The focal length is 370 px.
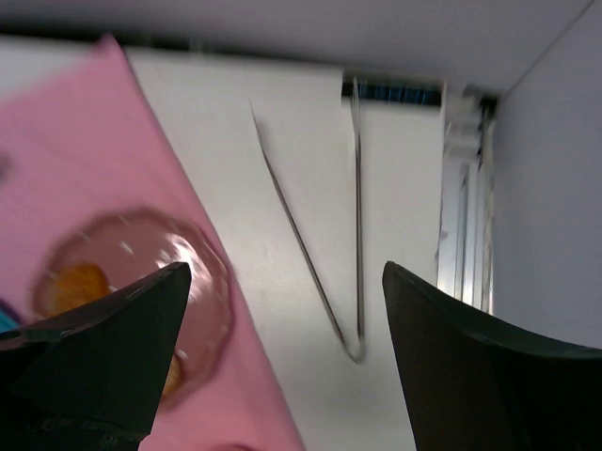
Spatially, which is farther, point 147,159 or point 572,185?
point 147,159

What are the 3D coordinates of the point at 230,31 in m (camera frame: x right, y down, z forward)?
(-0.075, -0.214, 0.392)

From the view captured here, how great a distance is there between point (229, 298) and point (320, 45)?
0.916 ft

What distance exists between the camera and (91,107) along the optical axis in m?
0.396

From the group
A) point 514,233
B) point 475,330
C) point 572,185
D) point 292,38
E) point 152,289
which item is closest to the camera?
point 475,330

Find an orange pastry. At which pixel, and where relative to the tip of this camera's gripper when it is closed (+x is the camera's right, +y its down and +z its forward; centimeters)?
(79, 287), offset (-19.6, 3.5, 18.4)

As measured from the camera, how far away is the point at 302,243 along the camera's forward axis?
0.366m

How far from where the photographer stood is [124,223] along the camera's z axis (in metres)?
0.365

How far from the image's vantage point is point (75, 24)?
41.6 centimetres

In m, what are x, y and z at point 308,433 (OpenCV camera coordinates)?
(0.006, 0.185, 0.334)

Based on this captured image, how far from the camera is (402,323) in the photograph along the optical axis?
0.411 ft

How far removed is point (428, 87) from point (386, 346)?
10.88 inches

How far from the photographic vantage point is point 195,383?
1.068 feet

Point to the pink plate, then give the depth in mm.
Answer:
(202, 258), 356 mm

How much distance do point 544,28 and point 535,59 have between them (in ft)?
0.128

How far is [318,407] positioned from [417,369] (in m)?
0.260

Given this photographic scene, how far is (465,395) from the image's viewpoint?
77 mm

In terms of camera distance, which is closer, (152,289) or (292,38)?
(152,289)

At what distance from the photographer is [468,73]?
0.387m
